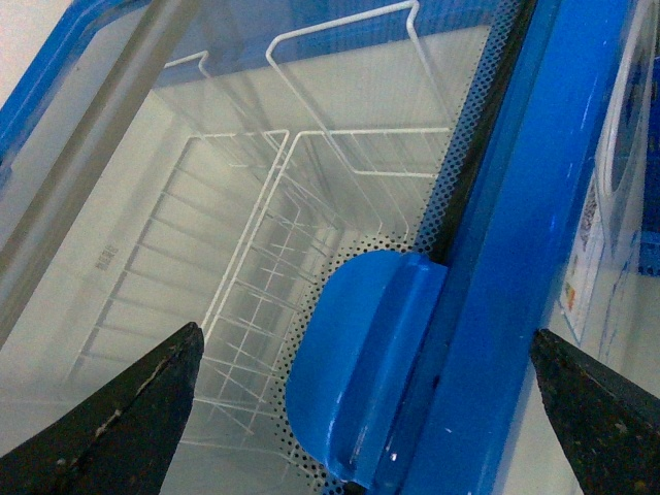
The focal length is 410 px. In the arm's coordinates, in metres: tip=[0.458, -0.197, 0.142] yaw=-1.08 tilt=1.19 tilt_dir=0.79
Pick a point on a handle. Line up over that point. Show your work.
Handle: pixel (361, 361)
Where the gripper would land: (430, 377)
Offset right in the image ≈ -0.017 m
Offset up in the image ≈ 0.004 m
Image right, in the arm's axes = (cos(yaw), sin(yaw)) = (cos(-1.08), sin(-1.08)) = (0.471, -0.882)
Image up, in the arm's axes = (-sin(yaw), cos(yaw)) = (0.882, 0.471)
Move = offset right × image right + offset up × image up = -0.017 × (0.471, -0.882) + 0.004 × (0.882, 0.471) = (-0.004, 0.017) m
New position = tip + move = (0.458, -0.197) + (-0.004, 0.017) = (0.454, -0.180) m
Length of the move = √((-0.004)² + 0.017²) = 0.017 m
Already lined up (within 0.02 m)? 0.017 < 0.02, so yes
